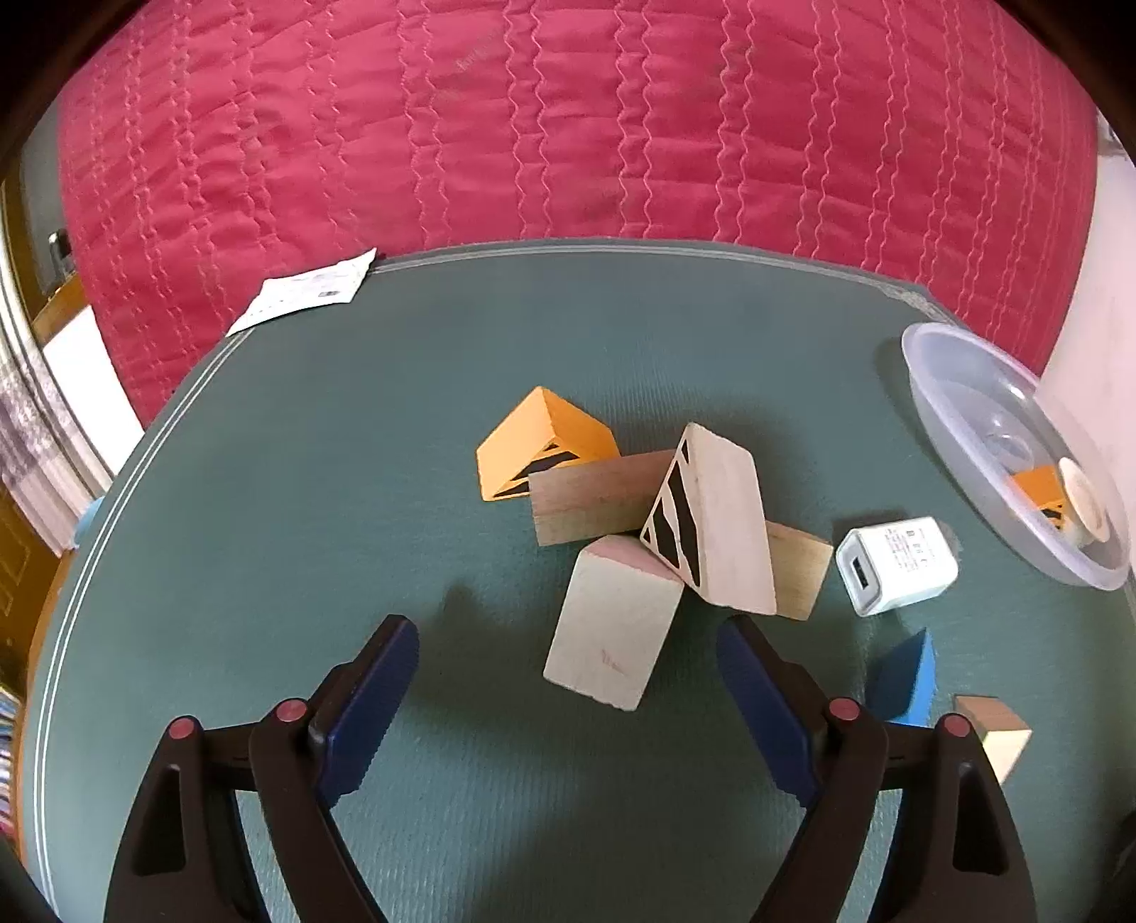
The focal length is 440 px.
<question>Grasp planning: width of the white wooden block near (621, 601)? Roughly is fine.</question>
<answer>about 3 centimetres</answer>
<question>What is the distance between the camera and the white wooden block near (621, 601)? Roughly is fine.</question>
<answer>about 11 centimetres</answer>
